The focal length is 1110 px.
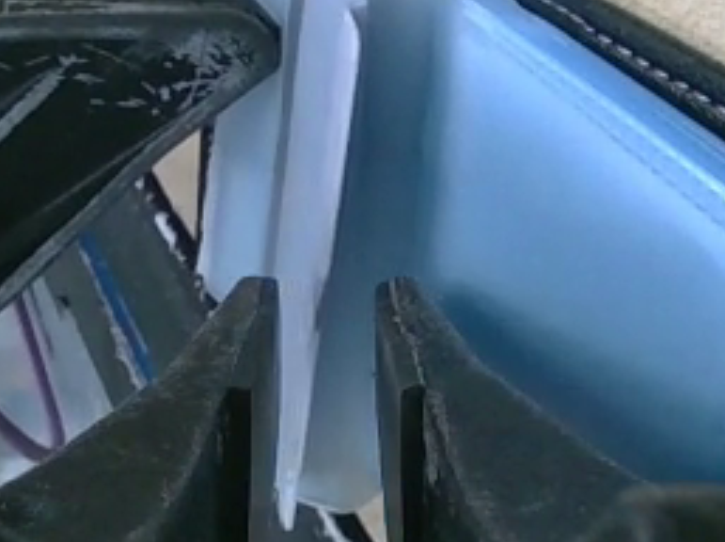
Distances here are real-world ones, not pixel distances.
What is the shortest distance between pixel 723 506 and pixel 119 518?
0.047 metres

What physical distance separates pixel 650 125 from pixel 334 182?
5.5 centimetres

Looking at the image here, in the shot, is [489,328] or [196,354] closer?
[196,354]

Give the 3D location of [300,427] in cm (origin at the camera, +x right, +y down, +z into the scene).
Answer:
(-1.0, 2.4, 17.2)

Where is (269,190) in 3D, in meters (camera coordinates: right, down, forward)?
(-0.016, -0.014, 0.192)

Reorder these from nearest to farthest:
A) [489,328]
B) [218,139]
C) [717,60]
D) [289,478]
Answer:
[717,60]
[489,328]
[289,478]
[218,139]

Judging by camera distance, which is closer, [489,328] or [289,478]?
[489,328]

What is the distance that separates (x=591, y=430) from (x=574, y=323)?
0.040 feet

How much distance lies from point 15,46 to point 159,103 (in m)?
0.026

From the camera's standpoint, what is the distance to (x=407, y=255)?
15.8 centimetres

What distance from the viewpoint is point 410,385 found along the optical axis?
104 millimetres

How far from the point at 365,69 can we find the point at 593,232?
43 mm

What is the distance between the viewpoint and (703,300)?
0.353 ft

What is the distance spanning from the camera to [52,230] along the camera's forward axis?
0.195 meters

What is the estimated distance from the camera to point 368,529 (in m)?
0.226

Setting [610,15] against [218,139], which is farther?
[218,139]

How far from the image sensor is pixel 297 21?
172 millimetres

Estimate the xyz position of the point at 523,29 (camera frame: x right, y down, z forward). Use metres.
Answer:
(0.018, -0.028, 0.126)

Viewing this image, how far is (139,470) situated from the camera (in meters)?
0.083

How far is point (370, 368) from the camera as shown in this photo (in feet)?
0.553

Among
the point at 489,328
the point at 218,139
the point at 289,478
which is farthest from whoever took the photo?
the point at 218,139

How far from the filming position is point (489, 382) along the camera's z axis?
0.346ft

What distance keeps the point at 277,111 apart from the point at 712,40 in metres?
0.087
